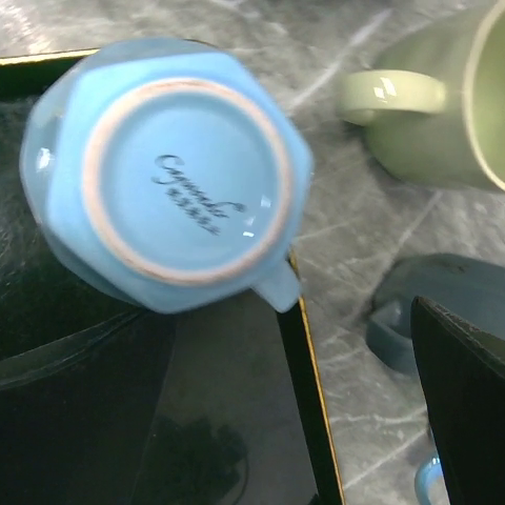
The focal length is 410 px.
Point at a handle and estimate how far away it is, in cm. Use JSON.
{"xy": [369, 92], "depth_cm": 15.4}
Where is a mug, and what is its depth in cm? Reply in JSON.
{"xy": [489, 99], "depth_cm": 23.8}
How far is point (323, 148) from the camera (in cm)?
23.1
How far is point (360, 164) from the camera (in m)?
0.243
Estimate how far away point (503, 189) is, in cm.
17.5
